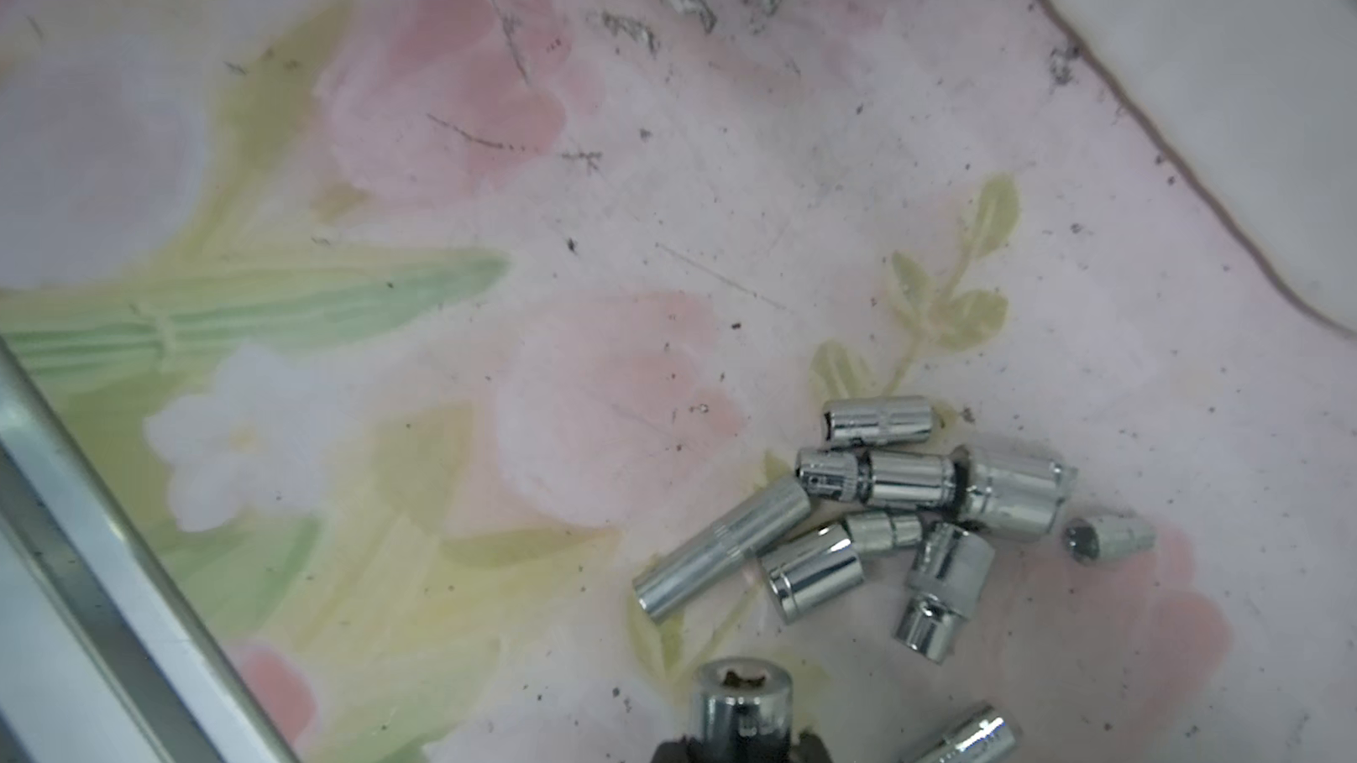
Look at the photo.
(1) Length of the stubby socket at (950, 571) (longest side)? No need to be exact. Say it as you would aloud.
Solution: three centimetres
(2) Report the depth value at the stubby socket at (950, 571). No need to be exact. Say it as you would aloud.
Solution: thirteen centimetres
